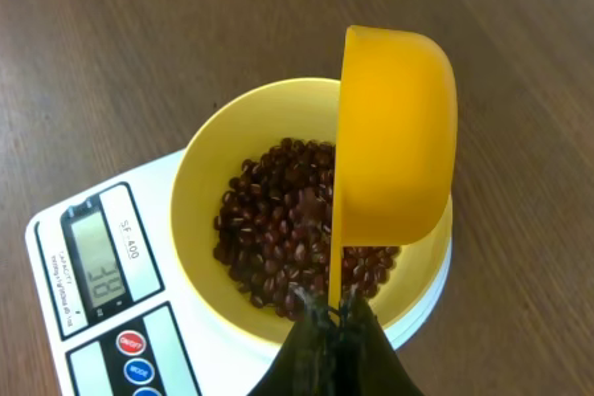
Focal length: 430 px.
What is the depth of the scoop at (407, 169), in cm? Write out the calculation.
True size ≈ 2.8 cm
Edges: (336, 166), (451, 172)
Size in pixels = √((451 − 336)² + (172 − 166)²) = 115 px
Depth = focal length × true size ÷ size in pixels = 430 × 2.8 ÷ 115 = 10.5 cm
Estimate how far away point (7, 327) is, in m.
0.229
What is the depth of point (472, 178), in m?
0.288
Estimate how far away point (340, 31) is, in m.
0.330
